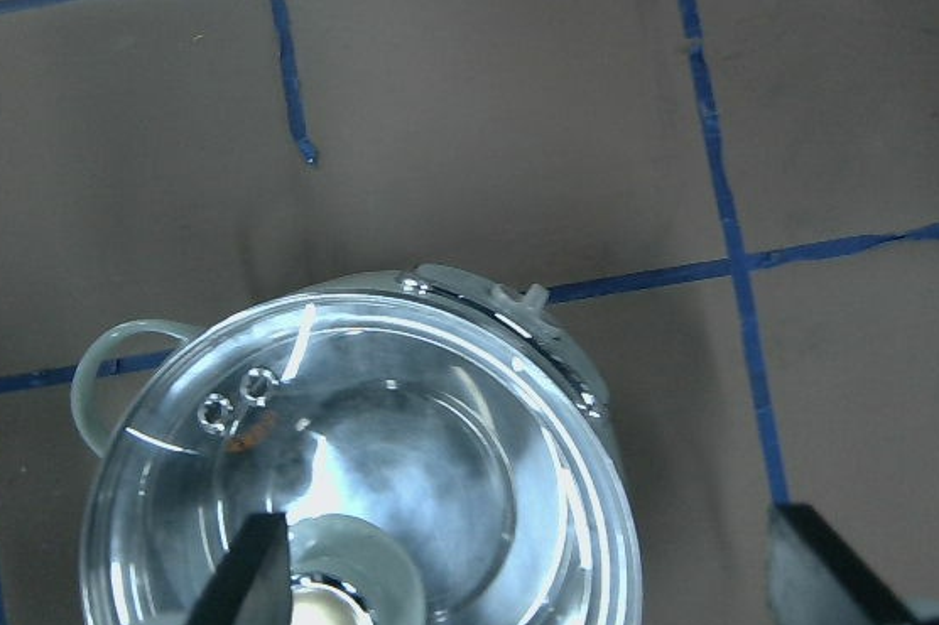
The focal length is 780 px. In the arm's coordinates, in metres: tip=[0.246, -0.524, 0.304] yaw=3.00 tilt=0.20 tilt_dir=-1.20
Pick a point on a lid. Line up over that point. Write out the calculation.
Lid: at (390, 414)
Spot straight below the gripper: (536, 410)
Error right in the image ≈ -0.081 m
Error up in the image ≈ -0.014 m
Image right, in the arm's axes = (cos(yaw), sin(yaw)) = (cos(3.00), sin(3.00)) = (-0.990, 0.141)
Image up, in the arm's axes = (-sin(yaw), cos(yaw)) = (-0.141, -0.990)
Move = error right × image right + error up × image up = -0.081 × (-0.990, 0.141) + (-0.014) × (-0.141, -0.990) = (0.082, 0.002) m
Goal = tip + move = (0.246, -0.524) + (0.082, 0.002) = (0.328, -0.522) m
Distance to move = √(0.082² + 0.002²) = 0.082 m
Lined up before moving (within 0.02 m)? 0.082 ≥ 0.02, so no
